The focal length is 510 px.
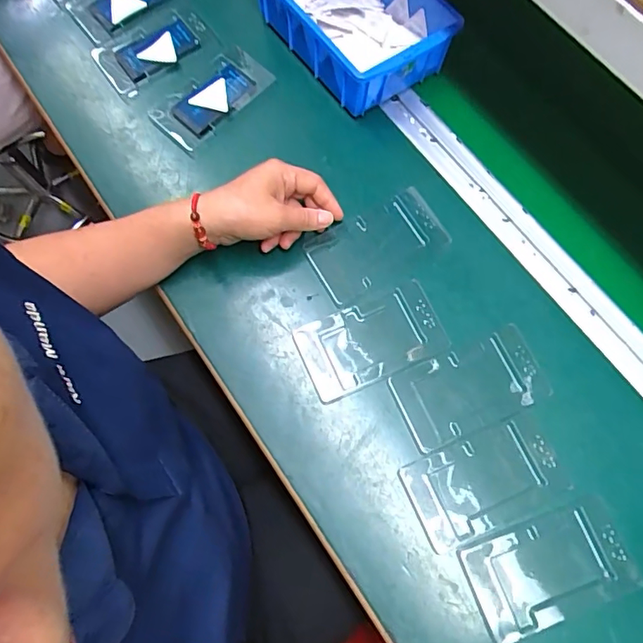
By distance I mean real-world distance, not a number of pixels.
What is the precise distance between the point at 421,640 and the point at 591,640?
0.433 feet

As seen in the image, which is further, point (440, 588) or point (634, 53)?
point (440, 588)

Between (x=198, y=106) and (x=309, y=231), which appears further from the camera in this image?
(x=198, y=106)

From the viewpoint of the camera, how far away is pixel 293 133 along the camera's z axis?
0.539 metres

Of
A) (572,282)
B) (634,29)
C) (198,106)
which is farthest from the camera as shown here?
(198,106)

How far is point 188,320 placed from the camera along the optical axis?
1.578ft

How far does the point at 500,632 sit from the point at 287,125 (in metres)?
0.503

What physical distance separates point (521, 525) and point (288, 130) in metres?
0.436

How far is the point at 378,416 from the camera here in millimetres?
451

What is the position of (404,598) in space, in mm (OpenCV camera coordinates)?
(66, 221, 408)

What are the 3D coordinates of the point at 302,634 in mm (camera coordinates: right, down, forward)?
(-19, 316, 515)

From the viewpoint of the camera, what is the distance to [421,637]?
39.8 cm

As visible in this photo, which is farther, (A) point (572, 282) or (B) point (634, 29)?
(A) point (572, 282)

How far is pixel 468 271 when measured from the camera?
1.603ft

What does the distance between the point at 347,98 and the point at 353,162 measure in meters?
0.062

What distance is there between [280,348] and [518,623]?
0.965 feet

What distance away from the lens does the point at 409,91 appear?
552mm

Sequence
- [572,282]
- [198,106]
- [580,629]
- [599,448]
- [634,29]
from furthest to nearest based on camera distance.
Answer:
[198,106], [572,282], [599,448], [580,629], [634,29]

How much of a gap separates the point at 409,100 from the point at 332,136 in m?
0.096

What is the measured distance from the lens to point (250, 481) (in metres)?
0.593

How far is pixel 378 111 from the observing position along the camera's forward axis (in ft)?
1.793

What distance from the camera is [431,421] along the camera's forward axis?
448mm

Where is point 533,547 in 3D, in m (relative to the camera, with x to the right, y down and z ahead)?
(0.173, 0.184, 0.416)
